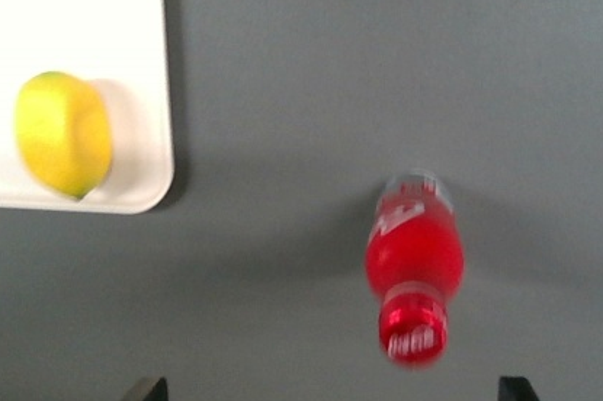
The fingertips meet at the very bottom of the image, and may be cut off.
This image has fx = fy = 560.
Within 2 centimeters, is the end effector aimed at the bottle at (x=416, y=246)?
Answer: no
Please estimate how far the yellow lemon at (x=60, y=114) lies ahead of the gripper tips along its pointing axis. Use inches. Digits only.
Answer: 7.3
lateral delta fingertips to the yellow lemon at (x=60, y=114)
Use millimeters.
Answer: left by 171
